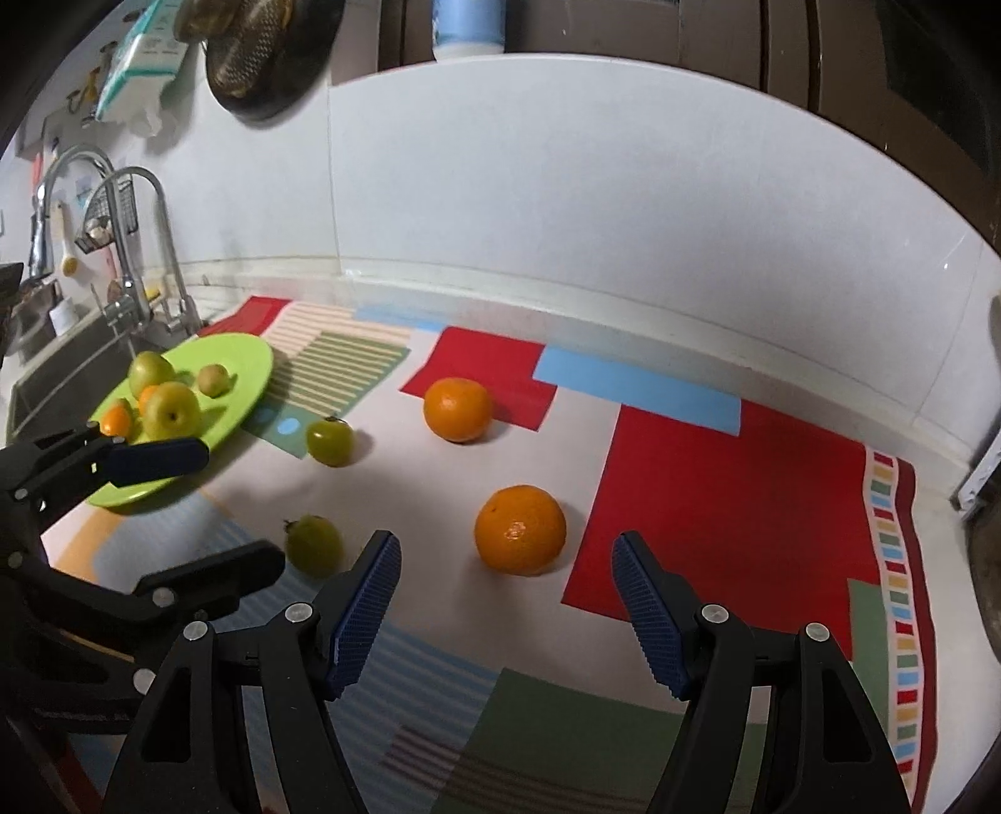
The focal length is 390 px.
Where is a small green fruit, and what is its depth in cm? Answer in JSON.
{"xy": [314, 546], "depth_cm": 15.0}
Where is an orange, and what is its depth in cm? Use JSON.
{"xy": [519, 530], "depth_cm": 15.1}
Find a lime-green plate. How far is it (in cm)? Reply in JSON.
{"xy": [244, 354], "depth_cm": 28.3}
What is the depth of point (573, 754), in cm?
10.7
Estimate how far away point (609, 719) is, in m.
0.12
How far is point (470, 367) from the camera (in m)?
0.29
